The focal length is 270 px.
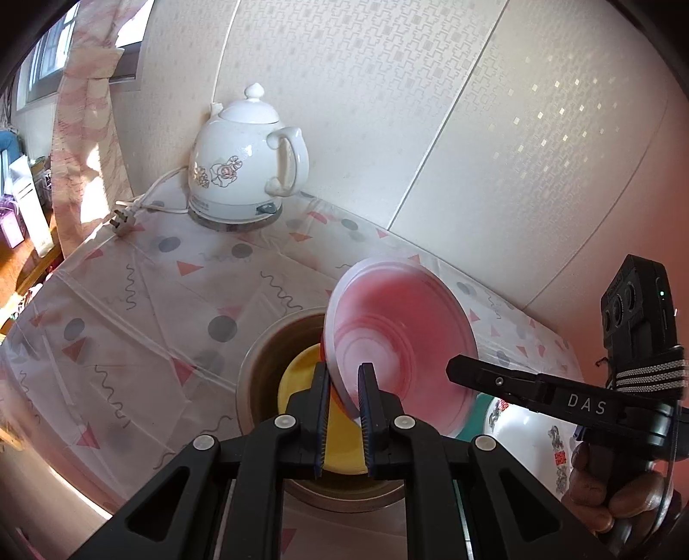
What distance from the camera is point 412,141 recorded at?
355 mm

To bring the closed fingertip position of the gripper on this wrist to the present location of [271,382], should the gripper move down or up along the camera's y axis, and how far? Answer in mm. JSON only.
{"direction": "down", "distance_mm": 31}

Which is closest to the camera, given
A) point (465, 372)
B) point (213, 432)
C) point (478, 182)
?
point (465, 372)

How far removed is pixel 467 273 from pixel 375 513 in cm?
47.4

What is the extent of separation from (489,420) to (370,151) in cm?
41.5

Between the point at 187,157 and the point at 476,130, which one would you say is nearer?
the point at 476,130

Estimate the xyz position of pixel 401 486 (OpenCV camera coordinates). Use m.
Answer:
(0.044, 0.138, 0.159)

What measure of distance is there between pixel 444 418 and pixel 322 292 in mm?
213

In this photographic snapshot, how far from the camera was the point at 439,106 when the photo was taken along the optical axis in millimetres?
302

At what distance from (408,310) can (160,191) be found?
431 mm

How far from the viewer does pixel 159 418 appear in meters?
0.170

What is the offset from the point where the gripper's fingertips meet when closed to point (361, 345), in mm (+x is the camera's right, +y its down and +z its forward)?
(13, -4, 52)

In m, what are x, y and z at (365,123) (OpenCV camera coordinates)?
(0.036, -0.279, 0.348)

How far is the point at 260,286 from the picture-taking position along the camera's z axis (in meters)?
0.297

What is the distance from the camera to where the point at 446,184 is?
1.290 feet

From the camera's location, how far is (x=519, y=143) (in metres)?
0.302

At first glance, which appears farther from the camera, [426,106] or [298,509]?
[426,106]

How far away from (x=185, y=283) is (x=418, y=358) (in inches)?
9.98

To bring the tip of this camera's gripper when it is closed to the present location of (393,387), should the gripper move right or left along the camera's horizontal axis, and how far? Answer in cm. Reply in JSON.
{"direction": "right", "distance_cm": 3.6}

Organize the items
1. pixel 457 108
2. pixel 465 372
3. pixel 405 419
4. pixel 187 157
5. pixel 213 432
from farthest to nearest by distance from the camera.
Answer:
pixel 187 157 → pixel 457 108 → pixel 213 432 → pixel 465 372 → pixel 405 419

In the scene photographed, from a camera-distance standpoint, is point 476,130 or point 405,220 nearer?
point 476,130

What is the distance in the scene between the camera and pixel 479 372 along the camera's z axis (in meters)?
0.141

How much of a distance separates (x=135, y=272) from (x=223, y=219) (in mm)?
140

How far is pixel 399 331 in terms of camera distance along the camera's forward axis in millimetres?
195

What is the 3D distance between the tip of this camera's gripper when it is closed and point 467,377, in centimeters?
8.2

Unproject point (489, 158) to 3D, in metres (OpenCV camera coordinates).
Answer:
(0.240, -0.234, 0.339)

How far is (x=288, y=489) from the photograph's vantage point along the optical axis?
0.450ft
